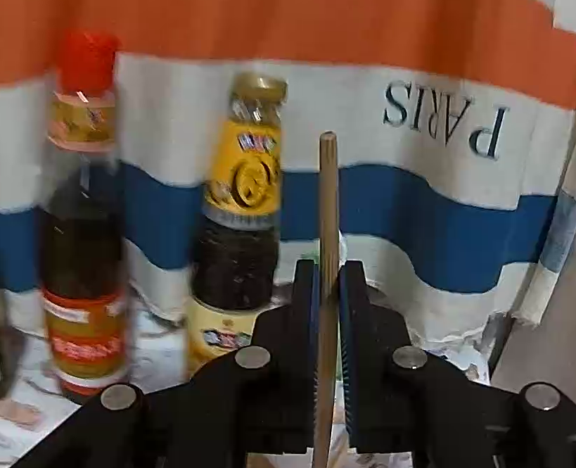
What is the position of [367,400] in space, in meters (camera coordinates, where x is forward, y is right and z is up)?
(0.080, 0.015, -0.033)

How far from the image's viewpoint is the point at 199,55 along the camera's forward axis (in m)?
0.23

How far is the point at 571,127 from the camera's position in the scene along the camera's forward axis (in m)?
0.30

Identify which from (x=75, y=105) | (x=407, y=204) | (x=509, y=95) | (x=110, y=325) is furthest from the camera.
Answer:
(x=407, y=204)

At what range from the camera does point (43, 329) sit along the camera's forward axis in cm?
28.8

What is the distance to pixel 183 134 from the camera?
0.25 m

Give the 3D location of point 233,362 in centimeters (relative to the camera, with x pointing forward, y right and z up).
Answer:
(8.6, -1.1, -2.6)

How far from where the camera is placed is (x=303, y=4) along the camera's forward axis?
0.798 ft

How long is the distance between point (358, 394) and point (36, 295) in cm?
27.2

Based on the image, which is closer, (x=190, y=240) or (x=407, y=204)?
(x=190, y=240)

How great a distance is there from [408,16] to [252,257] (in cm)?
20.9

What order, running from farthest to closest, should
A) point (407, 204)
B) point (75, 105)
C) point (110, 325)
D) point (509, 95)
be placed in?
point (407, 204) → point (110, 325) → point (509, 95) → point (75, 105)

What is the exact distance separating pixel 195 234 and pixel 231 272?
35mm

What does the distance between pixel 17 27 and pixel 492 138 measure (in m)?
0.30

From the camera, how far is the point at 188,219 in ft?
0.92

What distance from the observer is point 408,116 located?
1.040 feet

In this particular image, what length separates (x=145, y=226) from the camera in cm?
29.1

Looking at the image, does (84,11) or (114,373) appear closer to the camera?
(84,11)

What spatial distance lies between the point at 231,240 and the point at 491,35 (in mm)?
206

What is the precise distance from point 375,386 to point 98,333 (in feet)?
0.76

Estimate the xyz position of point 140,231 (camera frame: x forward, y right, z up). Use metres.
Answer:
(0.299, -0.106, -0.001)

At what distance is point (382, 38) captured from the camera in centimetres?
28.7
